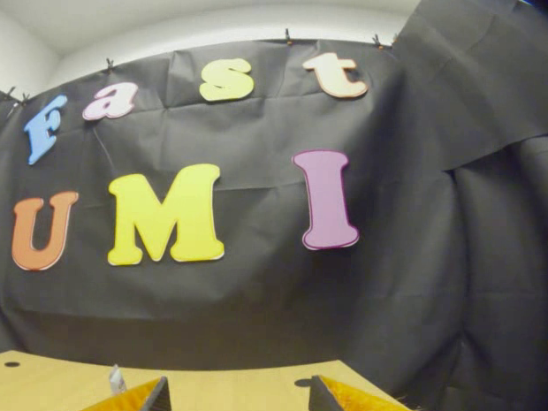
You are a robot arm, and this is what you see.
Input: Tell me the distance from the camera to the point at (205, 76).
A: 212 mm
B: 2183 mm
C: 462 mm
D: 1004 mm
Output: D: 1004 mm
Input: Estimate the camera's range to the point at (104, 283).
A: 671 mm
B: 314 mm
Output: A: 671 mm
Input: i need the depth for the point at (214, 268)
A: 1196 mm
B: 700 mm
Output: B: 700 mm
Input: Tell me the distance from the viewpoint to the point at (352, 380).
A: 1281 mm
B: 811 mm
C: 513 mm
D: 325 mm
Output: C: 513 mm
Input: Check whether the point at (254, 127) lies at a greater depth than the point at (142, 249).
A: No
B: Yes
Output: B: Yes
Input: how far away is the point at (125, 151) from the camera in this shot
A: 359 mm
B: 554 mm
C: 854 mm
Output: C: 854 mm
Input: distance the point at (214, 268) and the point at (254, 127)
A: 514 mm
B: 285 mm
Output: A: 514 mm
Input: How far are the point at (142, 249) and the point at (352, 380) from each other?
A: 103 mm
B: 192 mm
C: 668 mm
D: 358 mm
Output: C: 668 mm
